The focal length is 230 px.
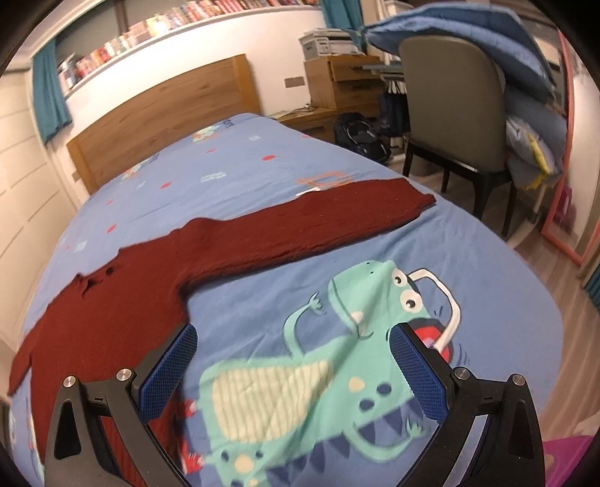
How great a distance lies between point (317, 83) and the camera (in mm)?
1477

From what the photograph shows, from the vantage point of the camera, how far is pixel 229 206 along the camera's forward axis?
47.0 centimetres

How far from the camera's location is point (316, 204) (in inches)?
15.40

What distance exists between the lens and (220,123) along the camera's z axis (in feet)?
4.73

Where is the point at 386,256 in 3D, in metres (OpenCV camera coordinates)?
(0.111, 0.015, 0.286)

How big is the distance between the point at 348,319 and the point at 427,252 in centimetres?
14.6

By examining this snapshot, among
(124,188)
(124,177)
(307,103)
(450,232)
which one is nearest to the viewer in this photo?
(450,232)

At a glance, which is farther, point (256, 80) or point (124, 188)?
point (256, 80)

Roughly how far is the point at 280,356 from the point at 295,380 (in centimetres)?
3.0

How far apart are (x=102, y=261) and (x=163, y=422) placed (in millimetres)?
467

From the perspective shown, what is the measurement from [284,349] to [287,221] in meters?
0.21

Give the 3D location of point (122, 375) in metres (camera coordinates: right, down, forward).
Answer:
(-0.066, 0.047, 0.057)

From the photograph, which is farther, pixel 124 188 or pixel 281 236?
pixel 124 188

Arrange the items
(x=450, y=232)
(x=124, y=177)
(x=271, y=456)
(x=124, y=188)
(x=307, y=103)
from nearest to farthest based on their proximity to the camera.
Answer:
(x=271, y=456) < (x=450, y=232) < (x=124, y=188) < (x=124, y=177) < (x=307, y=103)

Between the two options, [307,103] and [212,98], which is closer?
[212,98]

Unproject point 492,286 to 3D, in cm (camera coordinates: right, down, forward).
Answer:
(24.3, 5.0, 21.8)

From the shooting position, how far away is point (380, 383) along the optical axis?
6.93 inches

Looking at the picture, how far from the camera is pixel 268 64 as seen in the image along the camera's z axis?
55.86 inches

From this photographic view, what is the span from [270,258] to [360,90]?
1.66m

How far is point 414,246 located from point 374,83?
170.5 cm

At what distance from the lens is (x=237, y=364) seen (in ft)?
0.69

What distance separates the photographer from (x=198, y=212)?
0.48 m

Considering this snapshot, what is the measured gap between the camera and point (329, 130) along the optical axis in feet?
5.12
